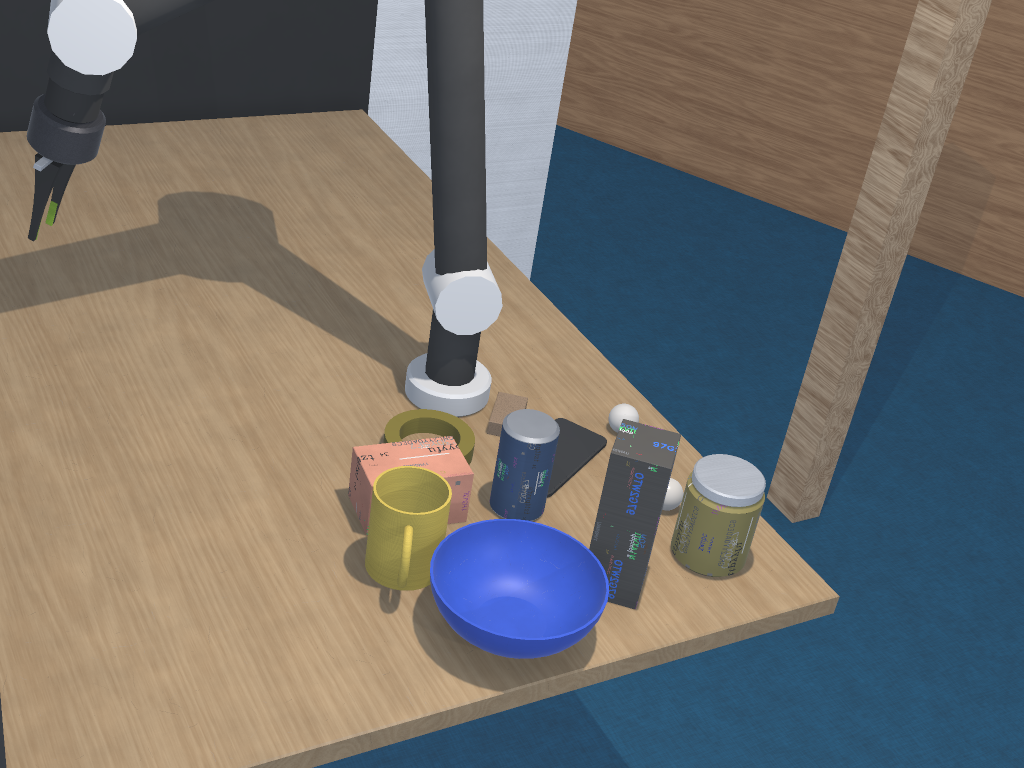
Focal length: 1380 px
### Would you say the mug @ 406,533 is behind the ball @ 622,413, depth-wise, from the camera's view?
nope

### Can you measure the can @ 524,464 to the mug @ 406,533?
~0.20 meters

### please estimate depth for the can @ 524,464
~1.56 meters

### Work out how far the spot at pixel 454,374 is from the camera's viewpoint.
~1.76 meters

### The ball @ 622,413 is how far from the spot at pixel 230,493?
~0.51 meters

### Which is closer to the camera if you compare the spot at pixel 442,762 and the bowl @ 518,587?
the bowl @ 518,587

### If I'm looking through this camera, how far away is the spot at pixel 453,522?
~1.59 meters

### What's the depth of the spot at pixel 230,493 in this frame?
~1.58 meters

